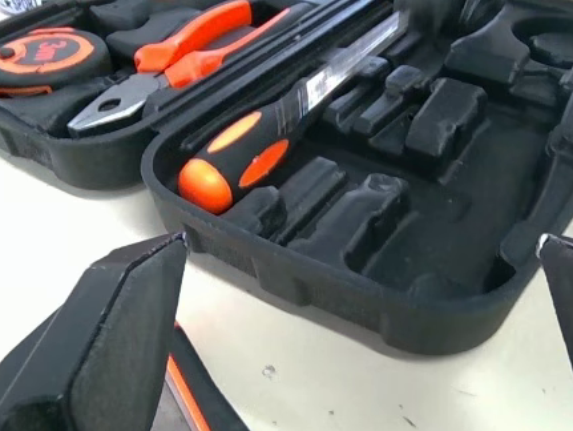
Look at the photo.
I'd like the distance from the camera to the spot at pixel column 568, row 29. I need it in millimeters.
Depth: 272 millimeters.
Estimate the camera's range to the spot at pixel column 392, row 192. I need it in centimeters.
It's roughly 17.8 centimeters from the lens.
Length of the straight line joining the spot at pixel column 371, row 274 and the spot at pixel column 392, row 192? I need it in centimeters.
My estimate is 3.0 centimeters.
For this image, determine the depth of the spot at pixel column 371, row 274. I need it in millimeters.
It's about 171 millimeters away.
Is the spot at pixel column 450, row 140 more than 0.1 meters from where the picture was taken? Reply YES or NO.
YES.
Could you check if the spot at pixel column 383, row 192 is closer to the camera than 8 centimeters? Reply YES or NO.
NO.
